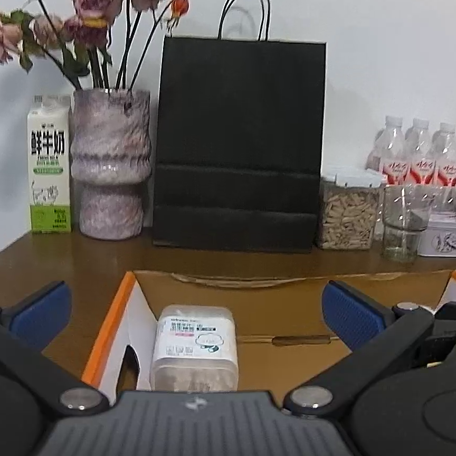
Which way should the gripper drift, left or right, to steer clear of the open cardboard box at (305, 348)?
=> Left
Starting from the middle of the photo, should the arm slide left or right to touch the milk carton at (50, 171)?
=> Left
